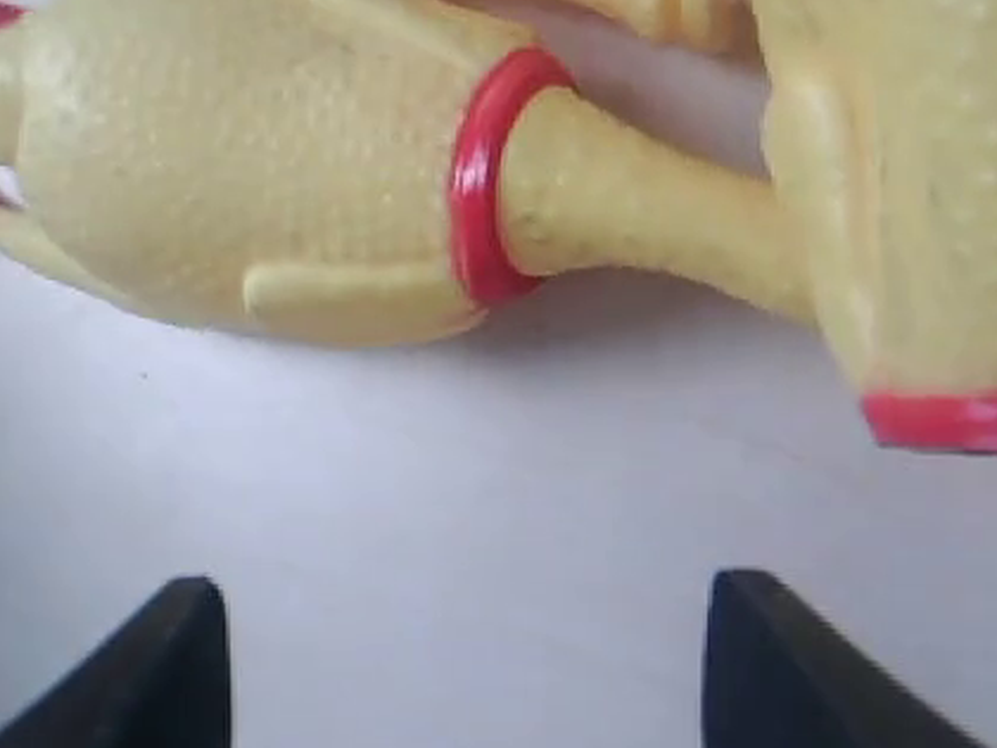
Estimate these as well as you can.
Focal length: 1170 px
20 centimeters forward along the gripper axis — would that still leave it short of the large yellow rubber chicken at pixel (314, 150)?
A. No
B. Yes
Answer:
A.
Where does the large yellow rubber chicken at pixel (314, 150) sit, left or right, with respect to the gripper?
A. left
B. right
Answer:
A.
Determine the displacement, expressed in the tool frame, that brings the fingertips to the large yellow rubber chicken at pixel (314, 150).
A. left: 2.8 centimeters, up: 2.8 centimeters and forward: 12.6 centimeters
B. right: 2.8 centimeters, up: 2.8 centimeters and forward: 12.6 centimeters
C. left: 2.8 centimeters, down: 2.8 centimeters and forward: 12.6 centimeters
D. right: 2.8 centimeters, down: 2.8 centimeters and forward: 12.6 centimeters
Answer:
A.
